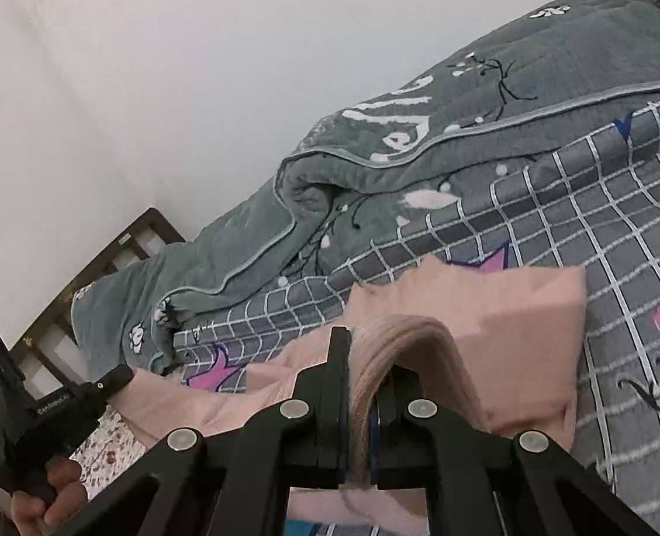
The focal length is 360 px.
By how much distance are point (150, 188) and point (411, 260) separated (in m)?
1.107

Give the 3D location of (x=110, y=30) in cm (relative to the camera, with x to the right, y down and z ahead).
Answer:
(-72.8, -73.7, 81.0)

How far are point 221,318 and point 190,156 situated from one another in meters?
0.668

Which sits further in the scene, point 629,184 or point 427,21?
point 427,21

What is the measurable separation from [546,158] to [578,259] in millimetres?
116

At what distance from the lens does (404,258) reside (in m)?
0.464

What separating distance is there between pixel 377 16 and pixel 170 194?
35.99 inches

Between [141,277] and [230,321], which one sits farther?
[141,277]

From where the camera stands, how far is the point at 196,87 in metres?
0.879

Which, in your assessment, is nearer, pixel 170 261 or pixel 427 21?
pixel 427 21

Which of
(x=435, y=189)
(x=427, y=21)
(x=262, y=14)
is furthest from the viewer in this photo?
(x=262, y=14)

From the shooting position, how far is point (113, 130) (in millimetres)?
1071

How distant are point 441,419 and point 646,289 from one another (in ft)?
0.865

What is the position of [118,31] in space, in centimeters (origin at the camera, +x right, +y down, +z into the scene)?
(-68.6, -72.1, 80.6)

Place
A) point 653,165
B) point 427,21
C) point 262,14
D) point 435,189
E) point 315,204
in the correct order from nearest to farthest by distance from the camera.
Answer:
1. point 653,165
2. point 435,189
3. point 315,204
4. point 427,21
5. point 262,14

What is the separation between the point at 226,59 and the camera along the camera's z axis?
0.800 metres

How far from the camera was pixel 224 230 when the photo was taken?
0.737 meters

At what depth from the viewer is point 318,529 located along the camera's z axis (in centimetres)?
24.7

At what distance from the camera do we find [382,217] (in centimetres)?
46.9

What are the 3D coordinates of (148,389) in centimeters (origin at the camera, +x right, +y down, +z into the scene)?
(-16.4, 11.1, 28.4)

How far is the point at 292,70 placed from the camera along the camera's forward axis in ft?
2.528

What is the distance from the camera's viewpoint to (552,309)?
0.851 feet

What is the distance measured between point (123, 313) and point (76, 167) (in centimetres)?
63.4
